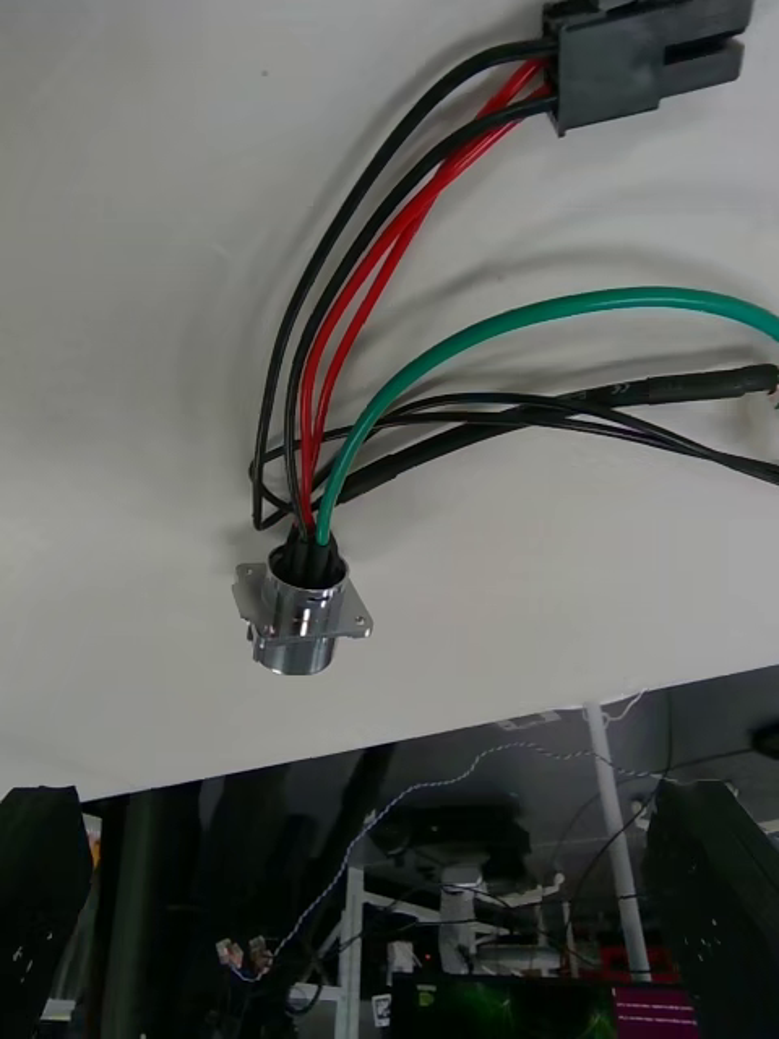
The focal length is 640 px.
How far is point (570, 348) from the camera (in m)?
0.11
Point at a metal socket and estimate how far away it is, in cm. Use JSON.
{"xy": [283, 629], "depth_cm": 15.7}
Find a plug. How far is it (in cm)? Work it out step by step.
Pixel: (601, 59)
Edges: (547, 68), (740, 68)
Apparent size = 740 − 547 = 193 px
True size ≈ 2.4 cm
Distance from the camera = focal length × true size ÷ apparent size = 640 × 2.4 ÷ 193 = 8.0 cm
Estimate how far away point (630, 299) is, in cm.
9.9
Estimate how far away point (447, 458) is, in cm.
13.1
